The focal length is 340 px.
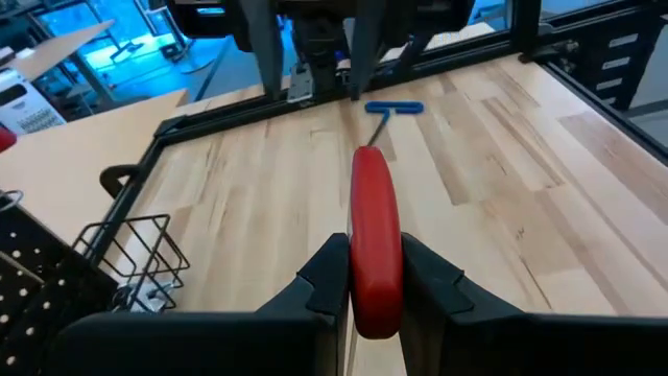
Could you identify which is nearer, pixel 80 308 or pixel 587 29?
pixel 80 308

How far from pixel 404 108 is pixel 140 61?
172.57 inches

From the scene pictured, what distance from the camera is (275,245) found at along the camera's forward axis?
1.403ft

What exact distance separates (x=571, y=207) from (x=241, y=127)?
57.1cm

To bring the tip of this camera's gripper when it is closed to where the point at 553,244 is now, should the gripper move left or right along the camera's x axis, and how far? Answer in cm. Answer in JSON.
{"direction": "right", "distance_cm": 20.4}

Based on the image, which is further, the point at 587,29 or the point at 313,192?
the point at 587,29

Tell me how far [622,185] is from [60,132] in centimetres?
131.1

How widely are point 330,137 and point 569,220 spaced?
361mm

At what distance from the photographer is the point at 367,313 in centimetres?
8.0

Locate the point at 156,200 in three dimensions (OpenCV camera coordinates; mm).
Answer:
(-310, 15, 575)

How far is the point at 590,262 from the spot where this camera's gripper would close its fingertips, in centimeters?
30.5

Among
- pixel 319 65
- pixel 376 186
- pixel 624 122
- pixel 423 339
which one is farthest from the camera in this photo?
pixel 319 65

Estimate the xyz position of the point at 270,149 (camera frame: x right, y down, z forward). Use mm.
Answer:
(-117, -72, 593)

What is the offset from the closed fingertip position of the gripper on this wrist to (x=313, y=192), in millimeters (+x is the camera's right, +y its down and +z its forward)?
(-44, -17, 372)

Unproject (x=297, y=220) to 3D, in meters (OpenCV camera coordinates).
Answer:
(-0.052, 0.039, 0.450)

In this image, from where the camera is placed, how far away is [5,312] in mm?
296

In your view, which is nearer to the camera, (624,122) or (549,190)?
(549,190)

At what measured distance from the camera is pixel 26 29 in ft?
10.380

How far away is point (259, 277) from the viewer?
1.306 feet

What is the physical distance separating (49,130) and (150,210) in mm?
782

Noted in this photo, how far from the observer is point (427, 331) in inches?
2.68

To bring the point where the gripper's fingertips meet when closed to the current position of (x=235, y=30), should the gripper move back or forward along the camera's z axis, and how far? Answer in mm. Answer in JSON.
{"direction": "forward", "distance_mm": 103}

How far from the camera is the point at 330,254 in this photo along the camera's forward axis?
0.088 metres

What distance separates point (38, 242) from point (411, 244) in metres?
0.399

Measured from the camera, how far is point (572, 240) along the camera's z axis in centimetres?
33.0

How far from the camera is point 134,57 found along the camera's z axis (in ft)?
12.745

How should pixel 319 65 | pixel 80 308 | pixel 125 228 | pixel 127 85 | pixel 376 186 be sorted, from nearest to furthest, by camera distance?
pixel 376 186 → pixel 80 308 → pixel 125 228 → pixel 319 65 → pixel 127 85
